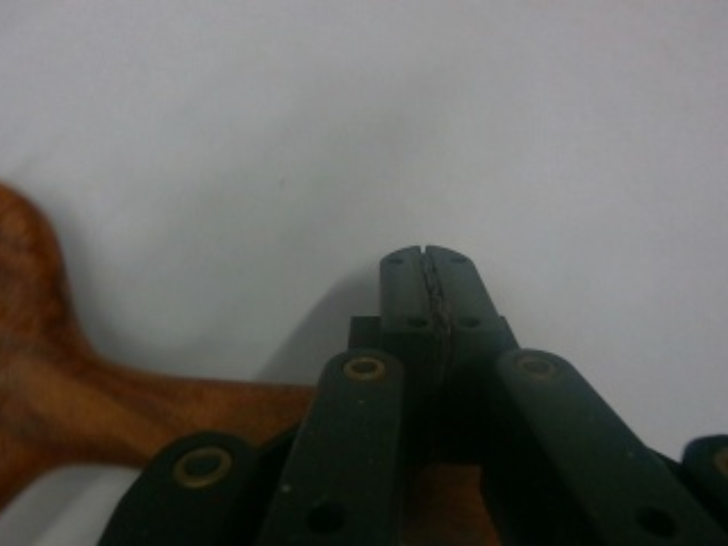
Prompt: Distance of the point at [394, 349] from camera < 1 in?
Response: No.

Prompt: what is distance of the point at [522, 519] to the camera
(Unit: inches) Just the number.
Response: 2.4

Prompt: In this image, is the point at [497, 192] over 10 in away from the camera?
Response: No.

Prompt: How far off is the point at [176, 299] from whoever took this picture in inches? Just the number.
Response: 4.5

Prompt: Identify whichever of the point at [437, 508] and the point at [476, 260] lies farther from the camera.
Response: point at [476, 260]

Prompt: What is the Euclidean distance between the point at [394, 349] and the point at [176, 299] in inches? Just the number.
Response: 2.4

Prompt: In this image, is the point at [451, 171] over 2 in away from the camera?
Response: Yes.

